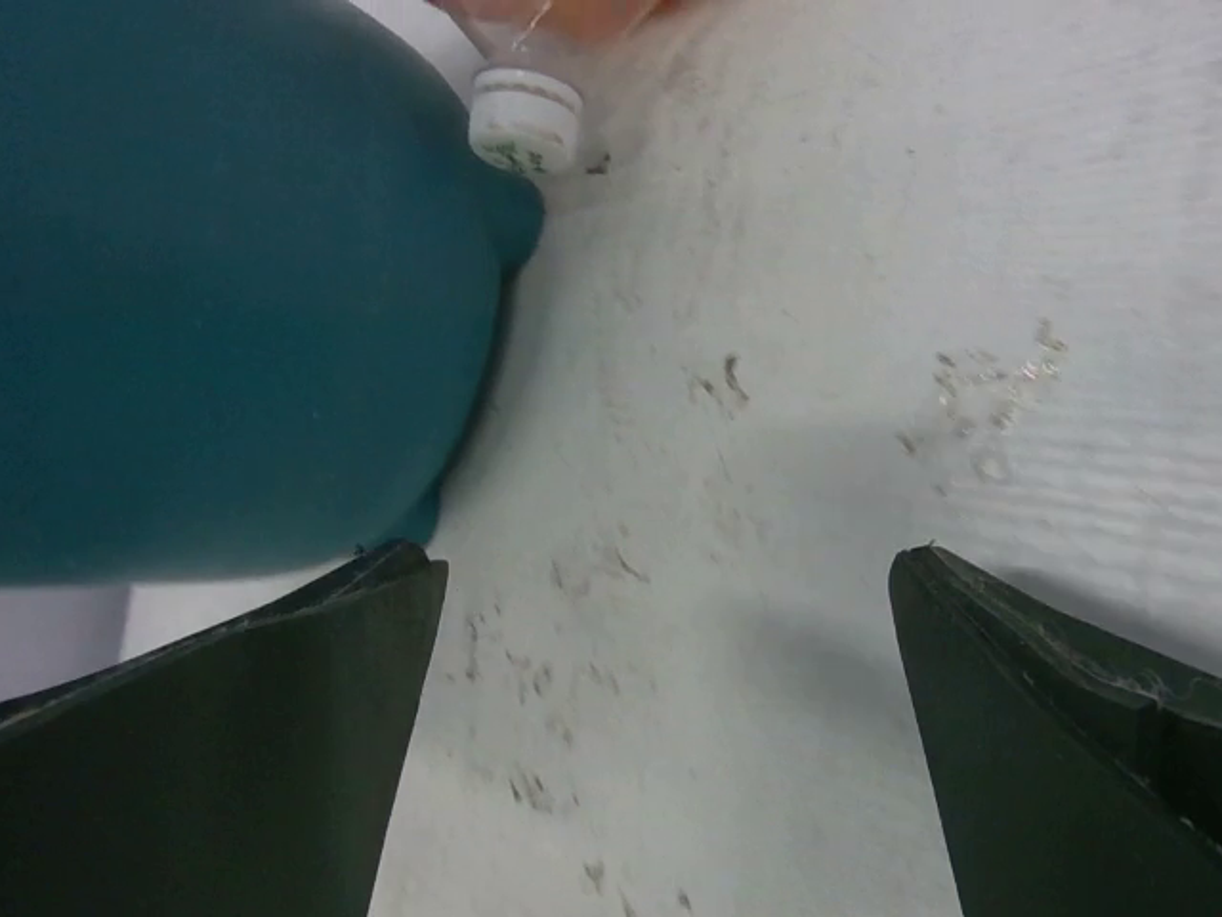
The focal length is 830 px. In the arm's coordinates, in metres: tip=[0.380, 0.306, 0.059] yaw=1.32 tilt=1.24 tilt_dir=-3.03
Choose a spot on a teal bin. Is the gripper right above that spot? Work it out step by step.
Teal bin: pixel (207, 237)
Where the gripper would land: (829, 573)
Offset right in the picture: about -0.097 m
Offset up in the picture: about 0.078 m
Picture right, in the arm's axes = (cos(yaw), sin(yaw)) = (cos(1.32), sin(1.32)) = (0.248, 0.969)
Picture up, in the arm's axes = (-sin(yaw), cos(yaw)) = (-0.969, 0.248)
Move = offset right * picture right + offset up * picture up = -0.097 * (0.248, 0.969) + 0.078 * (-0.969, 0.248) = (-0.100, -0.075) m
New position = tip + move = (0.380, 0.306) + (-0.100, -0.075) = (0.280, 0.231) m
Length of the move = sqrt((-0.100)^2 + (-0.075)^2) = 0.125 m
Lined up (within 0.02 m)? 0.125 >= 0.02, so no
